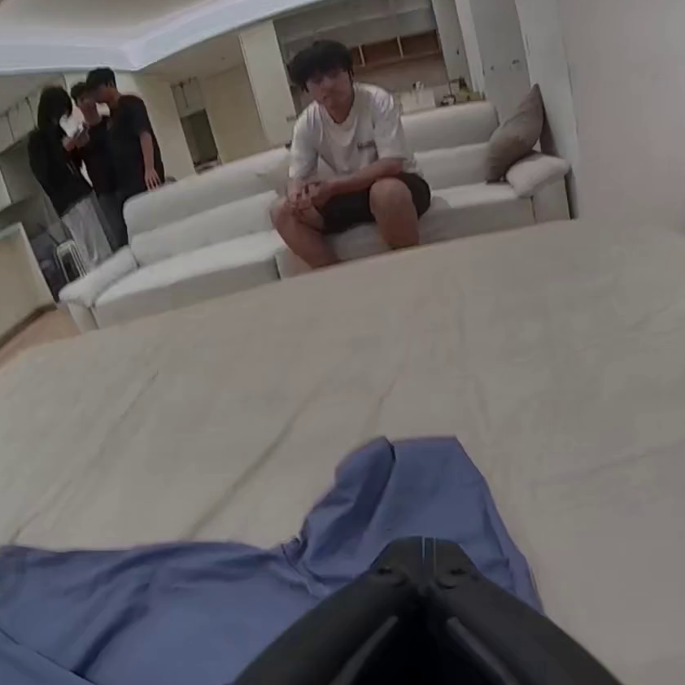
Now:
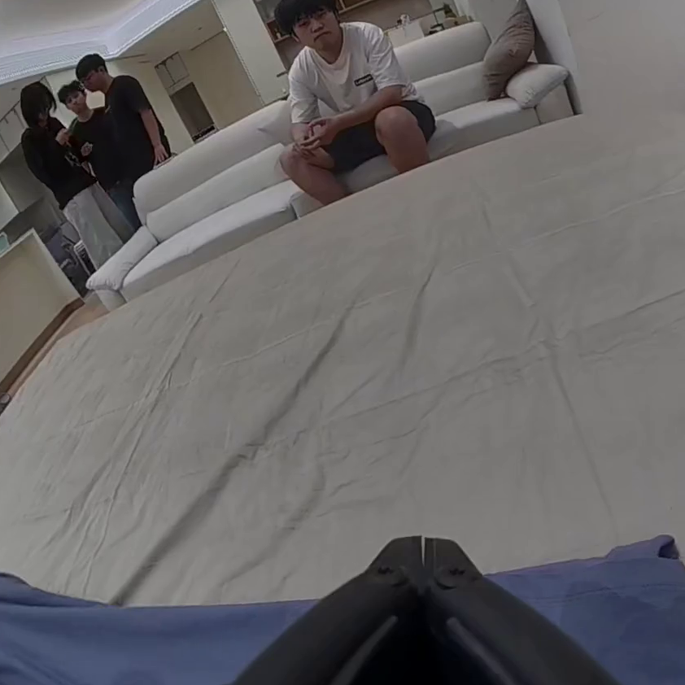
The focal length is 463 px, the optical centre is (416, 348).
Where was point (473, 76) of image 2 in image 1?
[475, 156]
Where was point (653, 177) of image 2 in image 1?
[639, 308]
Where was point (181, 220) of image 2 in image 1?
[165, 248]
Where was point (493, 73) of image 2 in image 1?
[496, 156]
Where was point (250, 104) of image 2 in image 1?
[254, 143]
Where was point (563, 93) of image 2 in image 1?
[562, 188]
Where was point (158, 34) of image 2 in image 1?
[180, 56]
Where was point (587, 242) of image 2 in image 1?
[560, 376]
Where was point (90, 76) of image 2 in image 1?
[99, 89]
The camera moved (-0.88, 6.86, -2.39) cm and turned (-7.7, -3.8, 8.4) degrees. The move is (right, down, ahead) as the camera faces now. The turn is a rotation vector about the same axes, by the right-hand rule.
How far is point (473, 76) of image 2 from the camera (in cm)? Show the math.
Match in image 1: (475, 156)
Lens distortion: too large to triangulate
Depth by eye ≈ 210.9 cm
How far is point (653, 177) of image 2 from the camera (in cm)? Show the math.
Match in image 1: (639, 308)
Lens distortion: too large to triangulate
Depth by eye ≈ 61.9 cm
